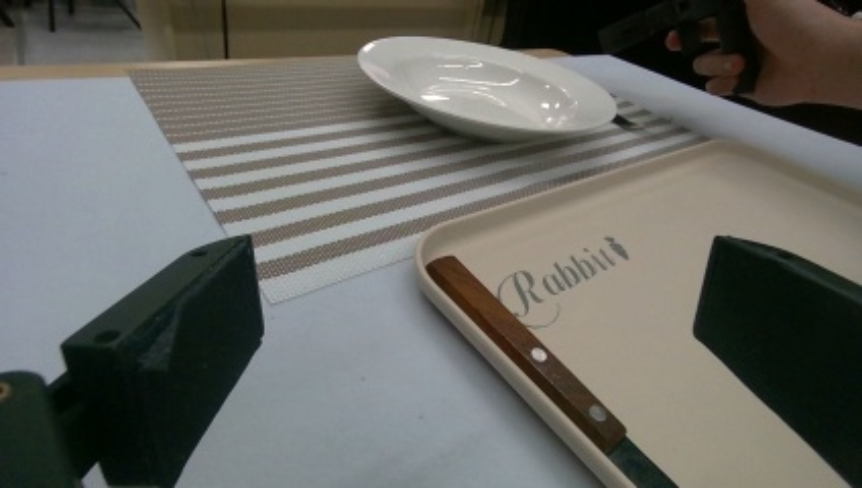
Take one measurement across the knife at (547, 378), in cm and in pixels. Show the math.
True size ≈ 1.2 cm
Edge pixels: (538, 388), (561, 365)
Apparent size = √((561 − 538)² + (388 − 365)²) = 33 px
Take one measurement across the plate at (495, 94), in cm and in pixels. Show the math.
True size ≈ 19.2 cm
Edge pixels: (362, 67), (611, 117)
Apparent size = √((611 − 362)² + (117 − 67)²) = 254 px
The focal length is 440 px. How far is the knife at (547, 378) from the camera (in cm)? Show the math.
Distance = focal length × true size / apparent size = 440 × 1.2 / 33 = 16.0 cm
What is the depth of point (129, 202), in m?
0.216
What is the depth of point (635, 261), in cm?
24.3
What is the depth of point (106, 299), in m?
0.168
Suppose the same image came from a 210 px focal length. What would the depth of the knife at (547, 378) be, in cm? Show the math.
Distance = focal length × true size / apparent size = 210 × 1.2 / 33 = 7.6 cm
